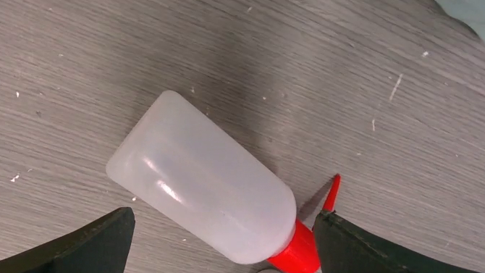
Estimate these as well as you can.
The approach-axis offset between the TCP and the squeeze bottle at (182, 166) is 2 cm.
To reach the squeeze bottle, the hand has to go left.
